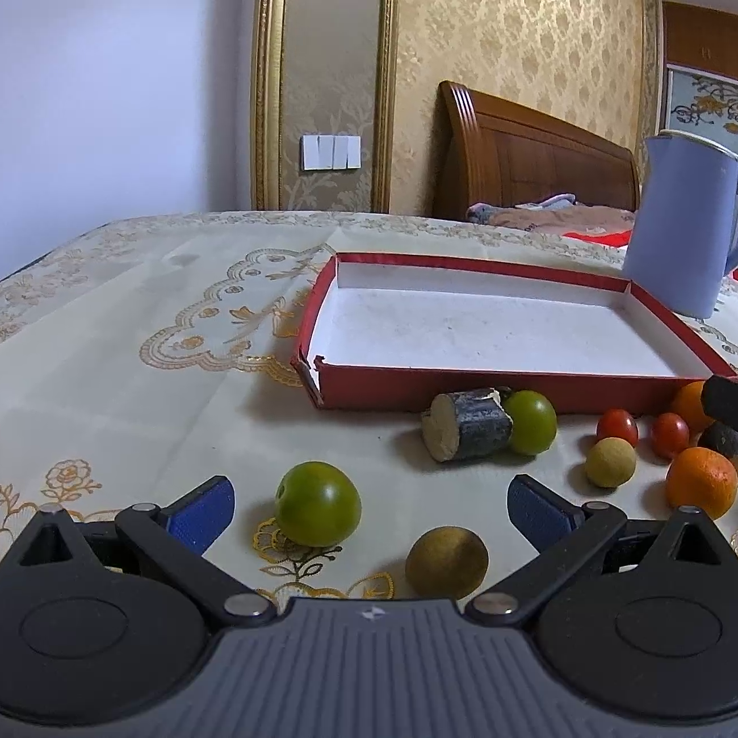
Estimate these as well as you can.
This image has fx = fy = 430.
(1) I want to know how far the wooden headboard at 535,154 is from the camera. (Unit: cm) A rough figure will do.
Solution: Looks like 139 cm.
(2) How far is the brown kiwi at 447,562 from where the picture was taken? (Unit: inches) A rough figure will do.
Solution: Around 6 in.
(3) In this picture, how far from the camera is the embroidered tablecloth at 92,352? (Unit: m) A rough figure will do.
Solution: Roughly 0.28 m from the viewpoint.
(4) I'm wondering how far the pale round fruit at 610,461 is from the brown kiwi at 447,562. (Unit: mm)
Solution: Estimated: 110 mm.
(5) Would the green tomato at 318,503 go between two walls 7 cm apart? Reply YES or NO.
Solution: YES.
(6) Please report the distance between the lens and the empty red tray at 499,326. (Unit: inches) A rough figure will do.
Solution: 14 in or so.
